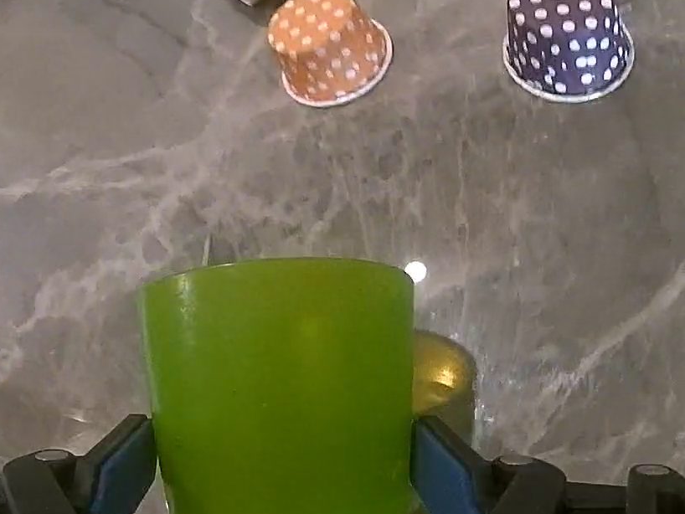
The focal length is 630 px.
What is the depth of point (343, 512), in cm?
11.4
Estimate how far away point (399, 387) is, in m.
0.123
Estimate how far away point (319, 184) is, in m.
0.222
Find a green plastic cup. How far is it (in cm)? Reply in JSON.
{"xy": [278, 363], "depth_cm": 11.1}
